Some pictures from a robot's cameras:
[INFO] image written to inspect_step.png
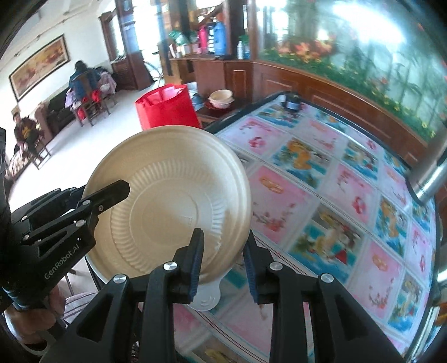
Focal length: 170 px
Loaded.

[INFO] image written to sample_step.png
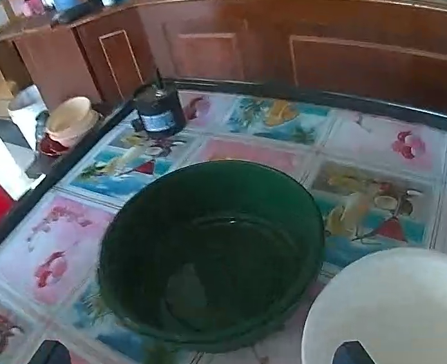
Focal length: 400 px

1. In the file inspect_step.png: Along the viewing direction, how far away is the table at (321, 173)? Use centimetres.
About 33.5 centimeters
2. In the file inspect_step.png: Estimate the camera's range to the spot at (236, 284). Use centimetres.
About 22.2 centimeters
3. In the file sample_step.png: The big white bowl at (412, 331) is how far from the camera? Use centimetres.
About 24.8 centimeters
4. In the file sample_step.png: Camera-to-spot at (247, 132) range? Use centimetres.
About 48.3 centimeters
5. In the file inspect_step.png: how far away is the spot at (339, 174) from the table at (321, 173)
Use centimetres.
About 5.1 centimeters
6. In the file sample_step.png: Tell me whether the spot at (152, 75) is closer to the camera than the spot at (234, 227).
No
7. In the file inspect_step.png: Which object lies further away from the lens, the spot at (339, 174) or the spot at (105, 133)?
The spot at (105, 133)
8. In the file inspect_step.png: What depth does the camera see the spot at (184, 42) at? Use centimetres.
About 129.0 centimeters
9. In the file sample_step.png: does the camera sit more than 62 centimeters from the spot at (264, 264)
No
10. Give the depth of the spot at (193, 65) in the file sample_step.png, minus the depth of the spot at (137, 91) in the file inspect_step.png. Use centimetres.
-146.1 centimeters
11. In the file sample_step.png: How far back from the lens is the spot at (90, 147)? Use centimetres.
About 53.5 centimeters
